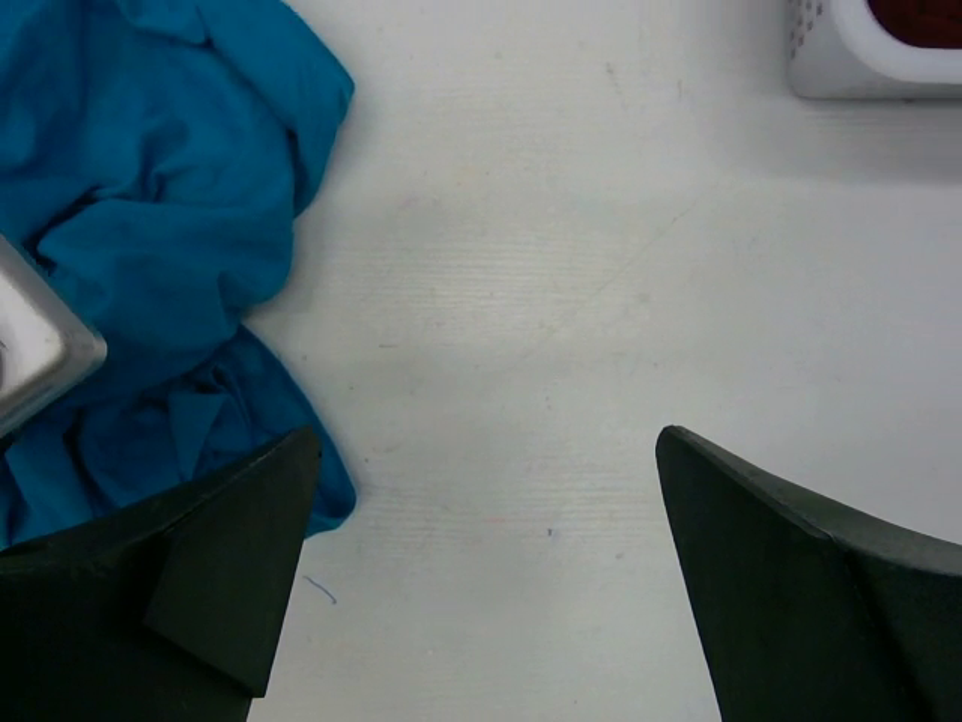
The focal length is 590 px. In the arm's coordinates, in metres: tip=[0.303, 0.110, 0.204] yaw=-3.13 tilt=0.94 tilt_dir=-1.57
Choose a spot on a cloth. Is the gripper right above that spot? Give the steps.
Cloth: at (169, 127)
Where the gripper would land: (485, 422)
Gap right in the image ≈ -0.172 m
Gap up in the image ≈ 0.159 m
Image right, in the arm's axes = (cos(yaw), sin(yaw)) = (cos(-3.13), sin(-3.13)) = (-1.000, -0.012)
Image up, in the arm's axes = (-sin(yaw), cos(yaw)) = (0.012, -1.000)
Move = gap right · image right + gap up · image up = -0.172 · (-1.000, -0.012) + 0.159 · (0.012, -1.000) = (0.174, -0.157) m
Goal = tip + move = (0.303, 0.110) + (0.174, -0.157) = (0.477, -0.047) m
Distance to move = √(0.174² + (-0.157)²) = 0.234 m
Lined up (within 0.02 m)? 0.234 ≥ 0.02, so no
